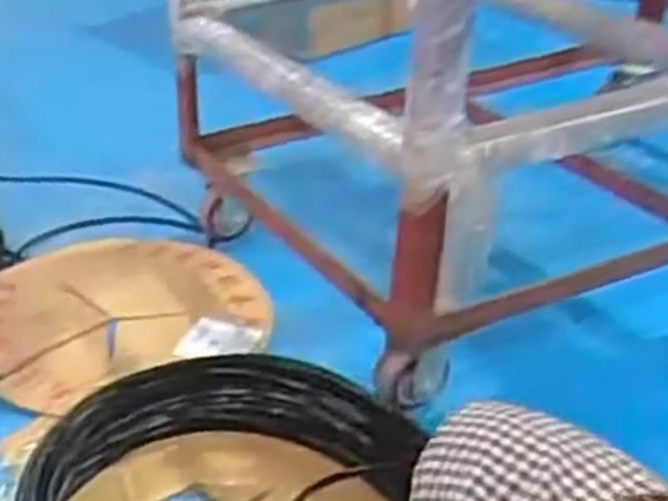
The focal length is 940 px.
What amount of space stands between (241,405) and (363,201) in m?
0.64

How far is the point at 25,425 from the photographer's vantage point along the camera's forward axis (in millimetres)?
1180

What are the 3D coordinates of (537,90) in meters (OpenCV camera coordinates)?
(0.366, -0.297, 1.944)

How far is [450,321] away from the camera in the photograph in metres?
1.18

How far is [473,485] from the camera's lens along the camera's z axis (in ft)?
1.86

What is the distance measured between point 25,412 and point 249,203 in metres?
0.45

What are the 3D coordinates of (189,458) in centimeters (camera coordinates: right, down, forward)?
(-17.9, 25.8, 114.2)

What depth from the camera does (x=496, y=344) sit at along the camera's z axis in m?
1.35

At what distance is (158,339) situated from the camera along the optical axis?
1.37m

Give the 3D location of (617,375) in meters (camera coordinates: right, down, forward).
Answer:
(0.365, 0.172, 1.364)

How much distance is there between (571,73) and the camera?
1.99 m

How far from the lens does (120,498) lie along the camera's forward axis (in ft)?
3.51

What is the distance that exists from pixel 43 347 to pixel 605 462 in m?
0.94

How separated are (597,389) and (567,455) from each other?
31.50 inches

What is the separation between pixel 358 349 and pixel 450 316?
0.21 metres

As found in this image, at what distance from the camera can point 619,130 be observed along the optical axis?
1.16 m

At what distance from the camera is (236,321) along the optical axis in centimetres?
141.6
